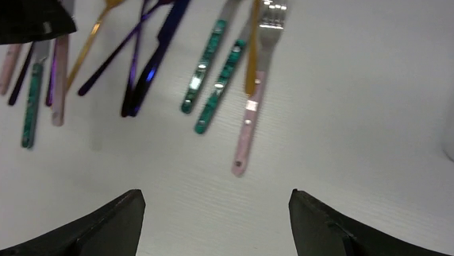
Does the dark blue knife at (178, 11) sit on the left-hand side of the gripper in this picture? yes
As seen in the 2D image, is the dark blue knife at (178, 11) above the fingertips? yes
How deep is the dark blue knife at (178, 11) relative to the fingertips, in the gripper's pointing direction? about 11.7 in
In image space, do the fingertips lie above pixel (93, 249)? yes
